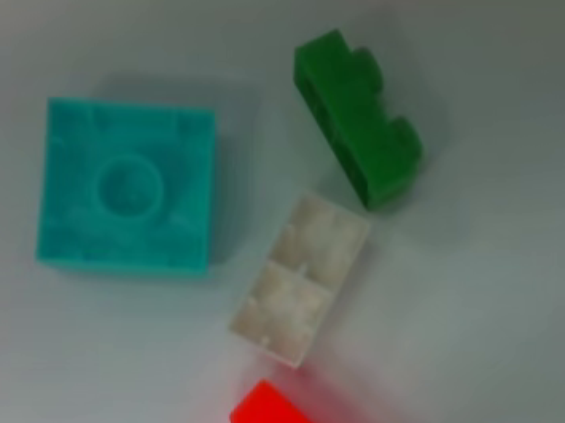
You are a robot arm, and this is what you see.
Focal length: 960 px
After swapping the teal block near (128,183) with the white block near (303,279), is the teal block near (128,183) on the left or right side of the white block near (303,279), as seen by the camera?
Right.

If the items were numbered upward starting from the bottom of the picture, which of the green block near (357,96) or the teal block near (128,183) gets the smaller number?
The teal block.

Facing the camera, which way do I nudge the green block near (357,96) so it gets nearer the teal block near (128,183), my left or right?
Right.

